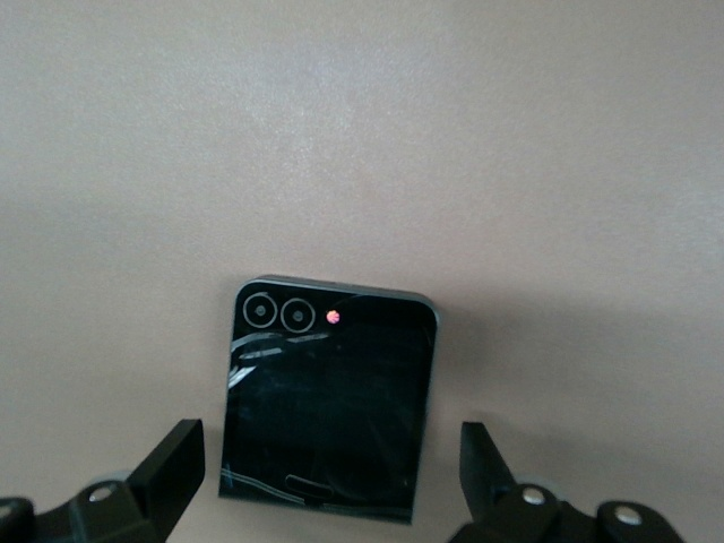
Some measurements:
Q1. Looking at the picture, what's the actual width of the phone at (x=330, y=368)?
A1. 7.1 cm

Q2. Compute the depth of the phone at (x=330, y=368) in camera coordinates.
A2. 15.3 cm

